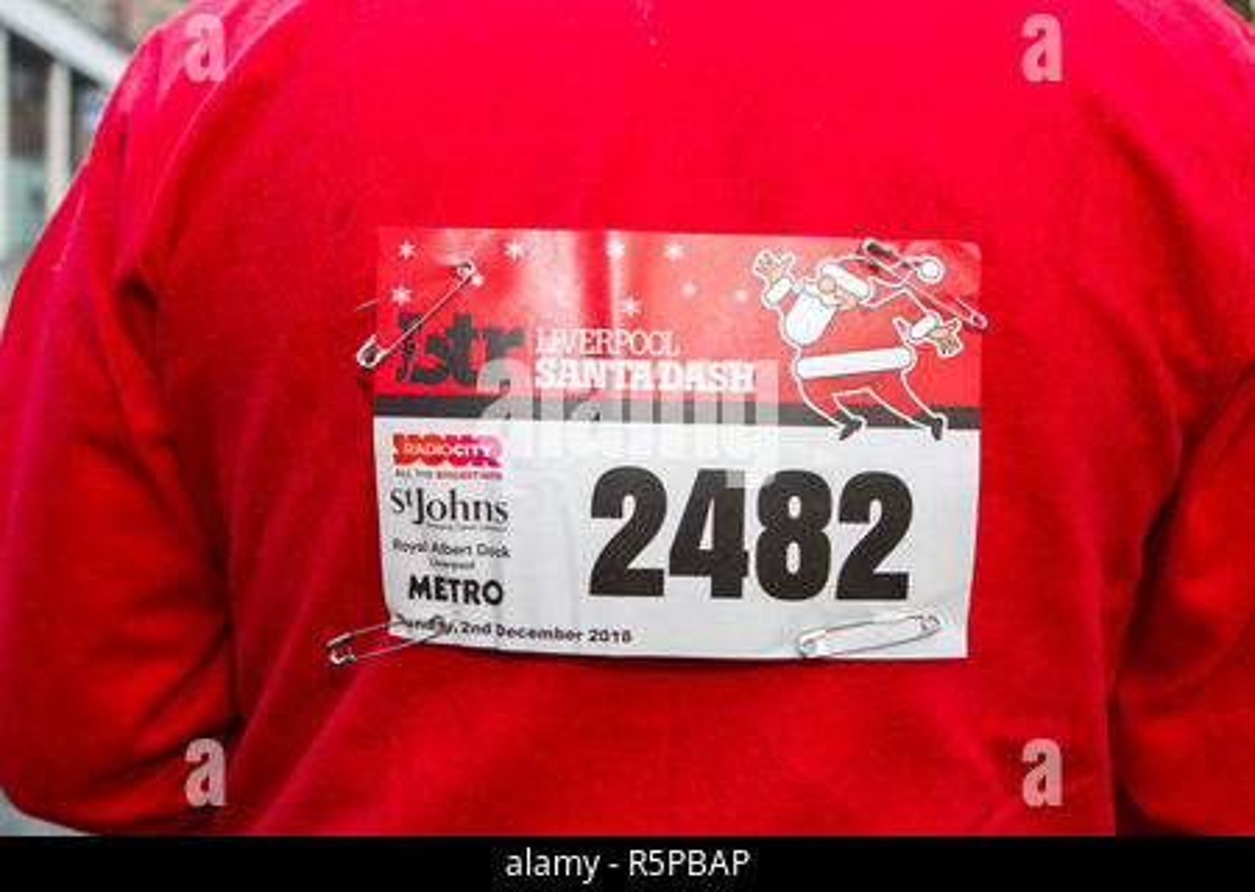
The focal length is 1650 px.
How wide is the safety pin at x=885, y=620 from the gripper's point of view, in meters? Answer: Around 0.011 m.
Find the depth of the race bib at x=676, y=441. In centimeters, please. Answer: Around 56.6 cm.
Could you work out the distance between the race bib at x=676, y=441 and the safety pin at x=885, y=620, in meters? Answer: Around 0.096 m.
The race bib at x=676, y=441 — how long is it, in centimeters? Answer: Around 20.8 cm.
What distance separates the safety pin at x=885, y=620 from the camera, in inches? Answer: Around 22.7 in.
